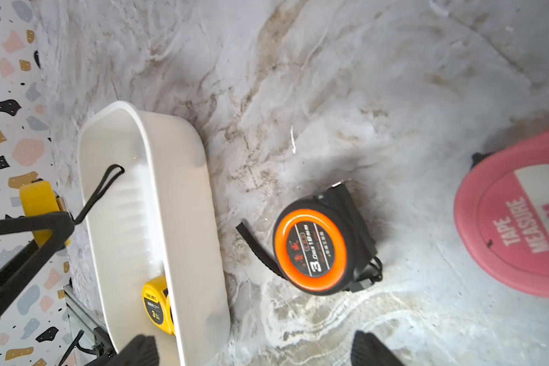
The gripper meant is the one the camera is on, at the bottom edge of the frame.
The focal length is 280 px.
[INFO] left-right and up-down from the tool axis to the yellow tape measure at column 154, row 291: 11.2 cm left / 14.4 cm down.
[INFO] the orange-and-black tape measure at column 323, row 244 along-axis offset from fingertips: 6.4 cm.
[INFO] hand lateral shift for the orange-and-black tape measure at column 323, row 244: 3.7 cm right.
